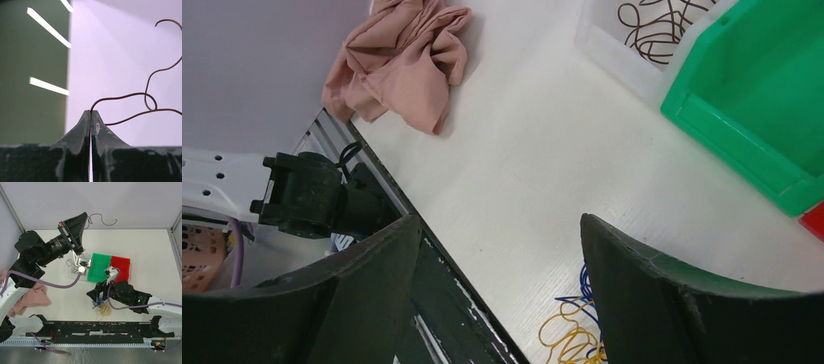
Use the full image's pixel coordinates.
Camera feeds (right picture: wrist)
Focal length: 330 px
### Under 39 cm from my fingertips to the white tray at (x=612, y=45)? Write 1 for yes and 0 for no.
1

